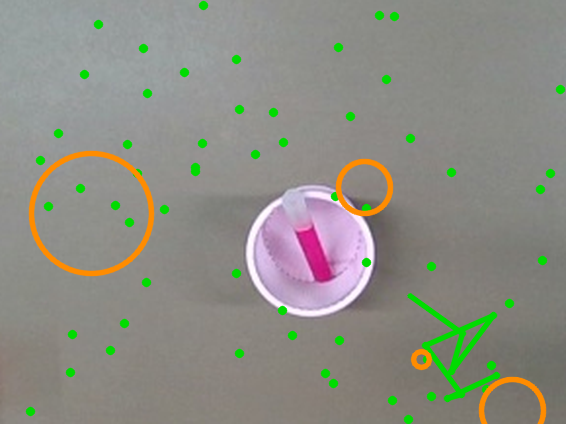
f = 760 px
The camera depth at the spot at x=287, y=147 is 62 cm.
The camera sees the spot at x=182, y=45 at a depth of 62 cm.
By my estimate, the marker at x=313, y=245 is 56 cm from the camera.
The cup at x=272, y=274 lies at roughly 58 cm from the camera.
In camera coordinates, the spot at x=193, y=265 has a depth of 64 cm.
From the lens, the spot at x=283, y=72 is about 62 cm away.
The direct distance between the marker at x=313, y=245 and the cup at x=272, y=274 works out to 4 cm.
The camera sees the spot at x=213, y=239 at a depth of 63 cm.
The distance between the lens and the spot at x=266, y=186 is 63 cm.
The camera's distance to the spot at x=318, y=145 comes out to 62 cm.
